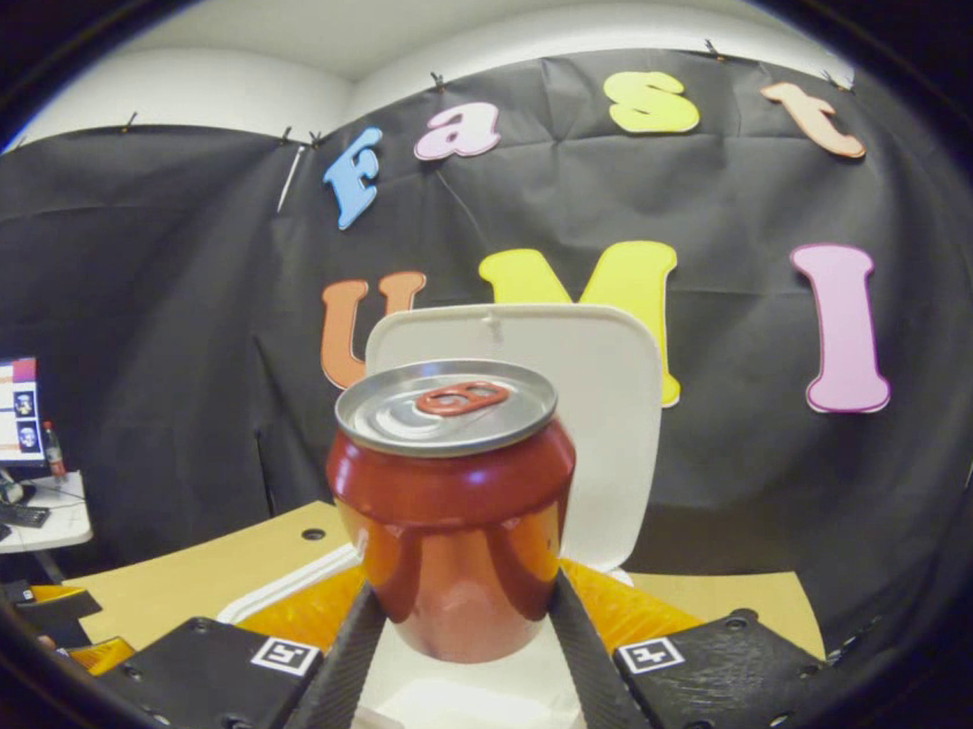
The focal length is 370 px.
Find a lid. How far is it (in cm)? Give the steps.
Pixel: (449, 407)
Opposite edges: (336, 407), (554, 407)
Span in the image = 554 - 336 = 218 px
Real span ~ 5.2 cm
Depth = focal length * real span / span in the image = 370 * 5.2 / 218 = 8.8 cm
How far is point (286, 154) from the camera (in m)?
0.959
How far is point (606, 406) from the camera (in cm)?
19.3
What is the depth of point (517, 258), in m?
0.614
